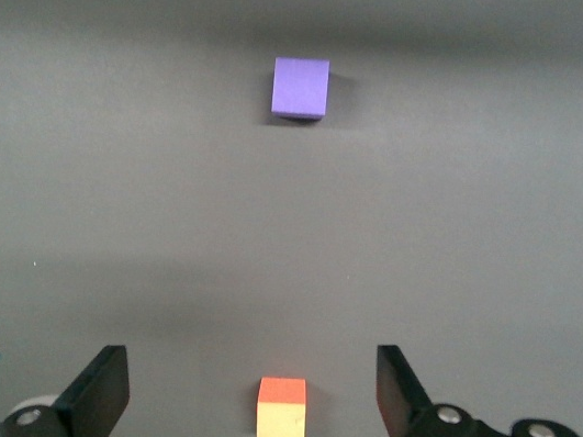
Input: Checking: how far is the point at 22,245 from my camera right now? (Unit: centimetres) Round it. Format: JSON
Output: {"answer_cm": 57}
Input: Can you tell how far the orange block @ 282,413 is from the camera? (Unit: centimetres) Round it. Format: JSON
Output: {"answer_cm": 53}
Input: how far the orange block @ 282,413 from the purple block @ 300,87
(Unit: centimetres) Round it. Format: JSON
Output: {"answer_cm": 39}
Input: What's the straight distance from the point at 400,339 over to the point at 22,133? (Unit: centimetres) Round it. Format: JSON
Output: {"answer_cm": 57}
